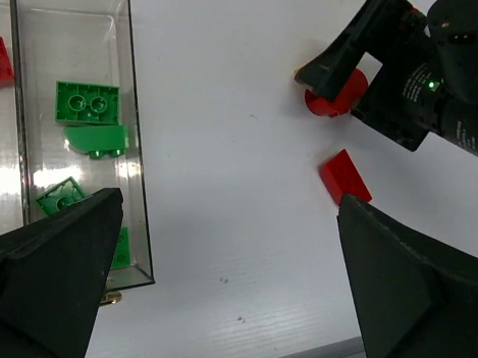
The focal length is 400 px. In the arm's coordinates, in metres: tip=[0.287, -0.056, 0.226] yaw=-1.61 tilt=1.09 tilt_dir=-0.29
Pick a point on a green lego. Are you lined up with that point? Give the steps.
Green lego: pixel (82, 102)
Where the gripper would land if lowered vertically: (139, 208)
Error right in the picture: about -0.045 m
Error up in the picture: about 0.083 m
Picture right, in the arm's axes = (cos(yaw), sin(yaw)) = (cos(-1.61), sin(-1.61)) = (-0.039, -0.999)
Picture up, in the arm's axes = (-sin(yaw), cos(yaw)) = (0.999, -0.039)
Move = error right * picture right + error up * picture up = -0.045 * (-0.039, -0.999) + 0.083 * (0.999, -0.039) = (0.085, 0.042) m
Goal = tip + move = (0.287, -0.056) + (0.085, 0.042) = (0.372, -0.014) m
Distance to move = sqrt(0.085^2 + 0.042^2) = 0.095 m
Lined up (within 0.02 m)? 0.095 >= 0.02, so no
